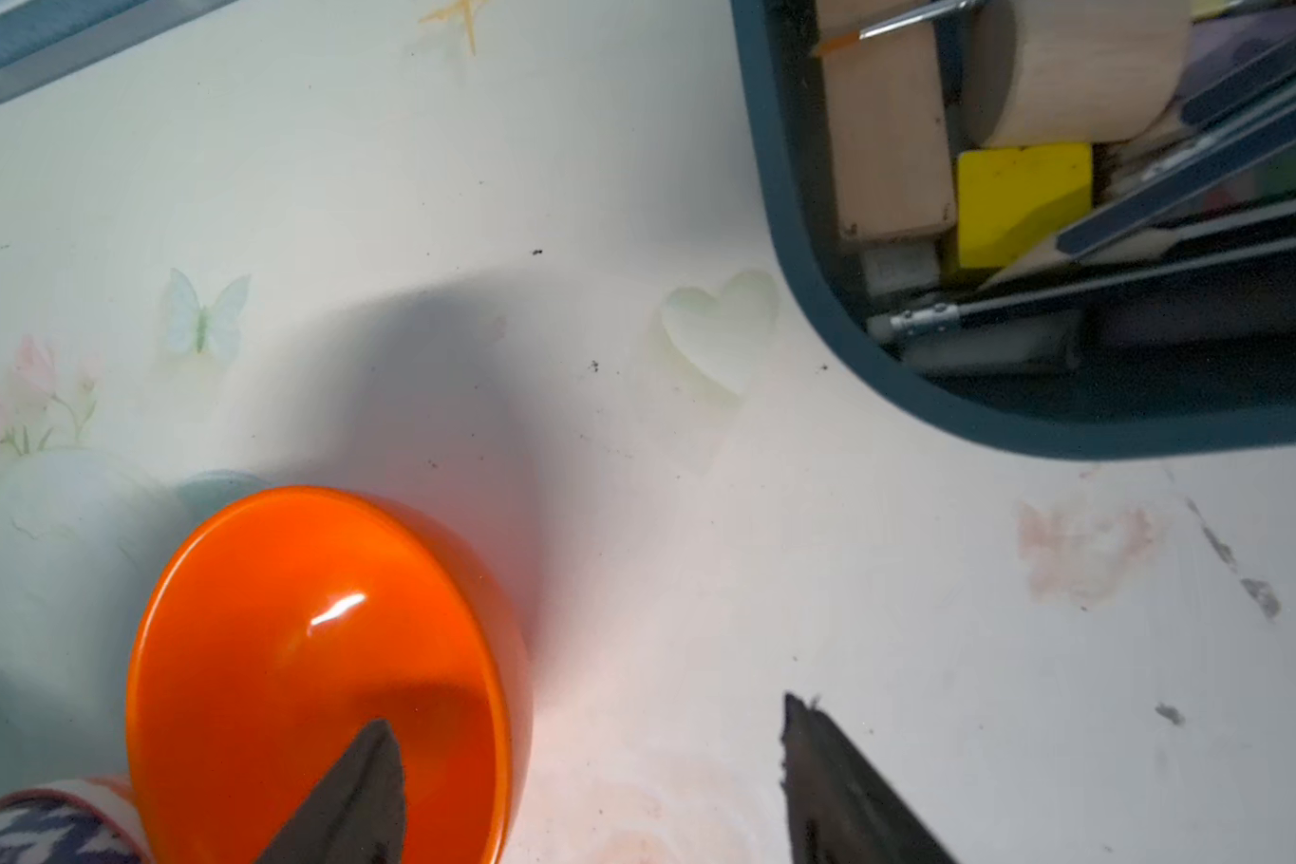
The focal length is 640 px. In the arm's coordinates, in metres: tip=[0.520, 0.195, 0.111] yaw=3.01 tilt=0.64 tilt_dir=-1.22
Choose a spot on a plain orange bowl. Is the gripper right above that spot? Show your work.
Plain orange bowl: pixel (325, 618)
Where the gripper would land: (687, 593)
Error right in the picture ≈ -0.110 m
Error up in the picture ≈ -0.013 m
Picture right, in the arm's axes = (cos(yaw), sin(yaw)) = (cos(3.01), sin(3.01)) = (-0.991, 0.131)
Picture up, in the arm's axes = (-sin(yaw), cos(yaw)) = (-0.131, -0.991)
Move = error right × picture right + error up × picture up = -0.110 × (-0.991, 0.131) + (-0.013) × (-0.131, -0.991) = (0.111, -0.002) m
New position = tip + move = (0.520, 0.195) + (0.111, -0.002) = (0.631, 0.193) m
Distance to move = √(0.111² + (-0.002)²) = 0.111 m
Lined up (within 0.02 m)? 0.111 ≥ 0.02, so no
